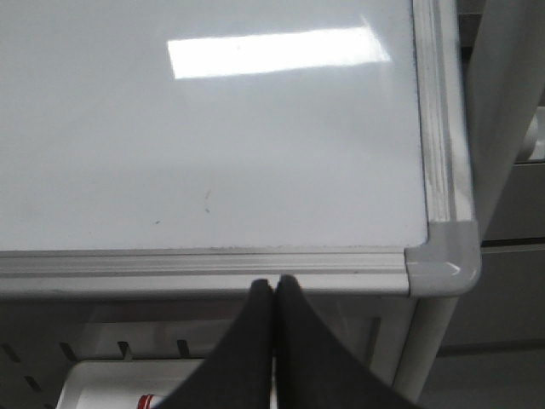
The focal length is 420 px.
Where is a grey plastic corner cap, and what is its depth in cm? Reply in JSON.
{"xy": [444, 266], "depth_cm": 17.8}
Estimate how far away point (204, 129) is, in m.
0.192
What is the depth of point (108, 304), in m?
0.182
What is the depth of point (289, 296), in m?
0.100
